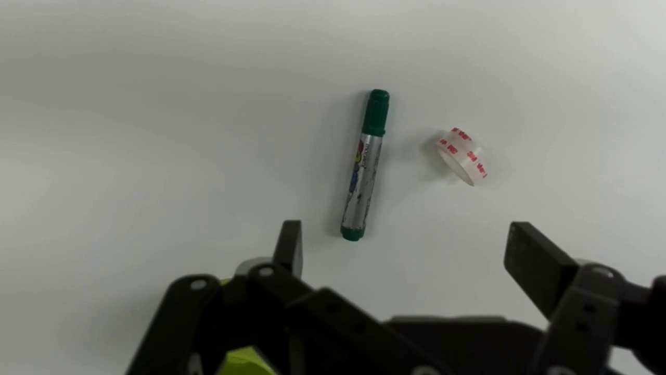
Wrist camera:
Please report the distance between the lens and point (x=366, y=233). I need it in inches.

13 in.

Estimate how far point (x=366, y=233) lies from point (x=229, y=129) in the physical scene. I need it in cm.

14 cm.

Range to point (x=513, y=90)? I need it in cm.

30 cm.

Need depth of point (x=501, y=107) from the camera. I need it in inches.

12 in.

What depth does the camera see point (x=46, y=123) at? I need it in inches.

11 in.

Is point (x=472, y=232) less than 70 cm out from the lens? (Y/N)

Y.

